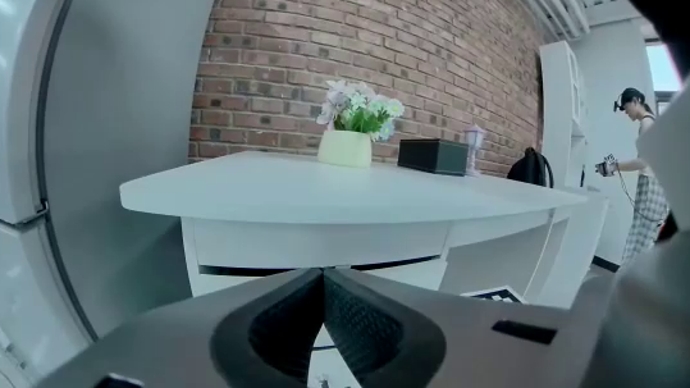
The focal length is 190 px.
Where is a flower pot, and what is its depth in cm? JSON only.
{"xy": [342, 149], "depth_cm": 41.8}
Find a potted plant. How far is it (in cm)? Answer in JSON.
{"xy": [359, 117], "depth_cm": 39.3}
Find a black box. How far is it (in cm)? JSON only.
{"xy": [433, 155], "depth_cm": 50.3}
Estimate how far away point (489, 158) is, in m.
0.996
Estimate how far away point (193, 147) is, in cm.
62.1
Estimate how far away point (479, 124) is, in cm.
93.2
